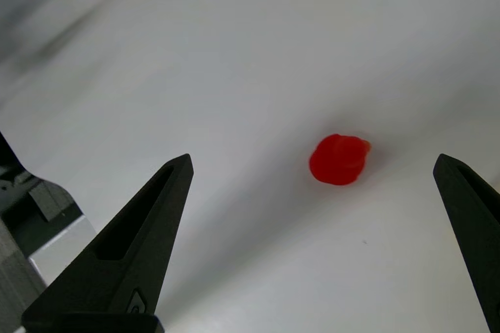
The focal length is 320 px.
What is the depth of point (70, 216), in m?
0.339
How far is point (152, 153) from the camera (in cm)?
32.6
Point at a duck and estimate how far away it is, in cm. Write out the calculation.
Position in the image: (338, 160)
Endpoints: (314, 151), (364, 167)
Size in the image = sqrt((364 - 314)^2 + (167 - 151)^2) = 52 px
True size: about 5.0 cm
Distance from the camera = focal length * true size / size in the image = 320 * 5.0 / 52 = 30.8 cm
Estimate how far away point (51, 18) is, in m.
0.367
